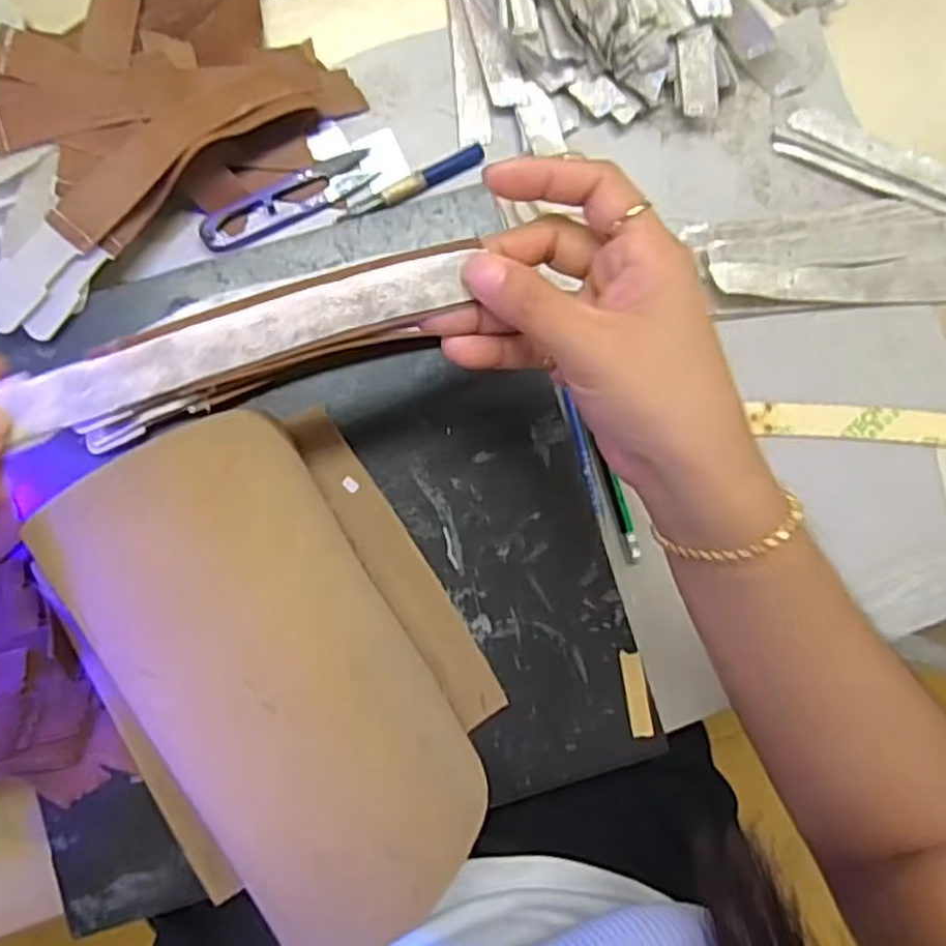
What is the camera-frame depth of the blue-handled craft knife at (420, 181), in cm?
40.4
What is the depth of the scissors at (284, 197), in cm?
40.6
